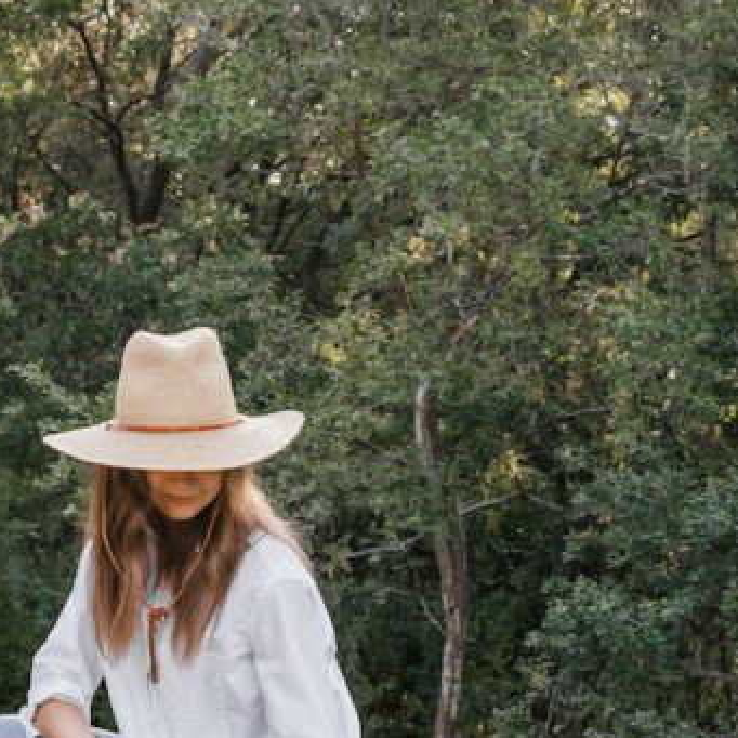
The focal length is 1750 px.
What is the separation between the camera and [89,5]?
10420 mm

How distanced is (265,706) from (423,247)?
5.52 meters

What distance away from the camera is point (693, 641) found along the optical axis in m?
8.09

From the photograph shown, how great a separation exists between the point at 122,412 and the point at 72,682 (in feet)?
1.60

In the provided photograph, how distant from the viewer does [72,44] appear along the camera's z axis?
10897 millimetres

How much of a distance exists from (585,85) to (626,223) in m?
0.69

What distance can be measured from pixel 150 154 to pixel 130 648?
27.4 feet

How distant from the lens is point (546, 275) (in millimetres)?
8197

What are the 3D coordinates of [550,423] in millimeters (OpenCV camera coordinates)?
(899, 271, 8774)

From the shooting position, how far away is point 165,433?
2864 millimetres

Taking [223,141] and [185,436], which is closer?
[185,436]

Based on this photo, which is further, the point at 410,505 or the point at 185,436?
the point at 410,505

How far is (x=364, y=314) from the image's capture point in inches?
322

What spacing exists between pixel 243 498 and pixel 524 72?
18.6 feet

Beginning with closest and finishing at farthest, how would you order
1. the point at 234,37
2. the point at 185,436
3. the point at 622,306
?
1. the point at 185,436
2. the point at 622,306
3. the point at 234,37

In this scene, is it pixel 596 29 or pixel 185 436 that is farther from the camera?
pixel 596 29

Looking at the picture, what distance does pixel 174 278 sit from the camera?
9.36 meters

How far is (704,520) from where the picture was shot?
759 cm

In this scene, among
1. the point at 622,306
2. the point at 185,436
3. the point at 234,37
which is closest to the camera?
the point at 185,436

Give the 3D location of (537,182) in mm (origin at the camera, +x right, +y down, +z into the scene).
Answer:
(751, -830, 7953)

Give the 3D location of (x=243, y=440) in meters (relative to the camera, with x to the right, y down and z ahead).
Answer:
(-0.21, 0.12, 2.86)

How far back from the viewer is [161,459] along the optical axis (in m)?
2.78

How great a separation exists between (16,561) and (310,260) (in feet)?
7.97
